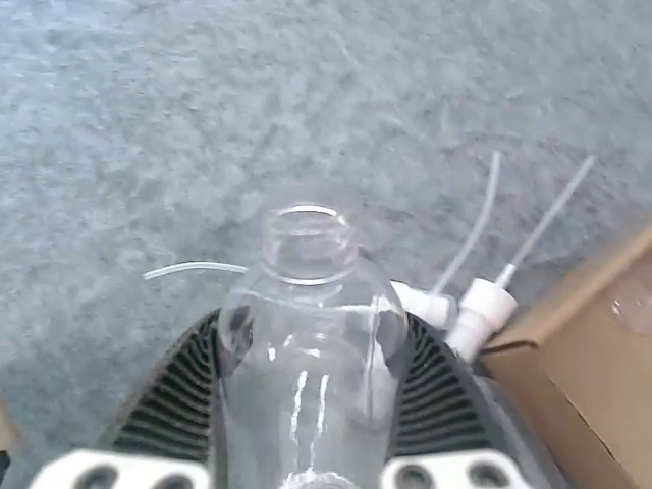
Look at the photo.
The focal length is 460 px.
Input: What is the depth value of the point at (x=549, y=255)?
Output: roughly 25.1 centimeters
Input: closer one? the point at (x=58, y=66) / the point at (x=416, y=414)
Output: the point at (x=416, y=414)
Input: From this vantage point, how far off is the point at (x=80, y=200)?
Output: roughly 23.1 centimeters
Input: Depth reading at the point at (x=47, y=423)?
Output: roughly 20.0 centimeters
